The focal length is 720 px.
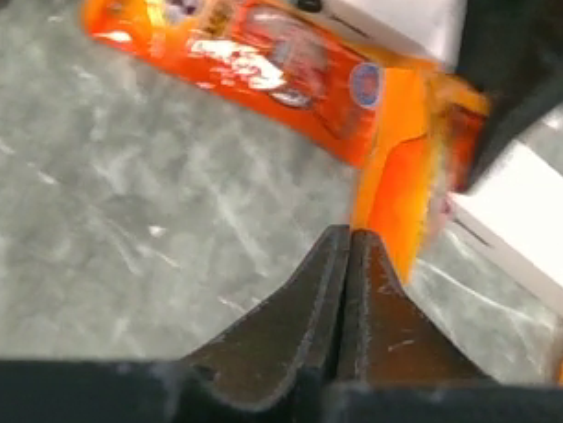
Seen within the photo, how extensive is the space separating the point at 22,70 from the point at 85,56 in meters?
0.030

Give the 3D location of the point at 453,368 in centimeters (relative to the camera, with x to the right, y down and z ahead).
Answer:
(1.9, 1.7, 7.9)

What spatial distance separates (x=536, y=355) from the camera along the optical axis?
1.347 feet

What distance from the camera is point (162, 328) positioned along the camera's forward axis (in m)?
0.361

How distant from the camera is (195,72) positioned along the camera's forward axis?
37.8cm

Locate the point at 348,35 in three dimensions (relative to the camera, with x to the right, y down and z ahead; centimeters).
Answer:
(3.9, -10.2, 41.0)

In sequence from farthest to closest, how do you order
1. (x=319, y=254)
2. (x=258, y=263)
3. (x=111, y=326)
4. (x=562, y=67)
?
(x=258, y=263) > (x=111, y=326) > (x=562, y=67) > (x=319, y=254)

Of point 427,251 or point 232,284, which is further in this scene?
point 427,251

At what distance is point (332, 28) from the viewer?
0.410m

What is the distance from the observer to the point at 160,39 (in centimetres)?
37.3

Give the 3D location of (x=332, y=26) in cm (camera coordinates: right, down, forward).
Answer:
(2.9, -10.7, 41.0)

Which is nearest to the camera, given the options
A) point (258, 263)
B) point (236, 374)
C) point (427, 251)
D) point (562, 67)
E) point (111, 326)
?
point (236, 374)

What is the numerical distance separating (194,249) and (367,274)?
0.266 meters

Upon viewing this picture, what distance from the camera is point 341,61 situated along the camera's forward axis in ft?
1.275

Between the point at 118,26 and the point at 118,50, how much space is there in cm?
1.6

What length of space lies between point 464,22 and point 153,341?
0.216m

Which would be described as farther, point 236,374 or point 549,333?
point 549,333

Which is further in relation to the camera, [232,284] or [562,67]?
[232,284]

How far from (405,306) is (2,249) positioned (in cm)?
28.8

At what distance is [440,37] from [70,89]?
20.0cm

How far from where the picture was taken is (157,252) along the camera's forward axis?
14.48 inches

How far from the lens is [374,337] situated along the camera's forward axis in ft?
0.291

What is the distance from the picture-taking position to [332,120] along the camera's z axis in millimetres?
386
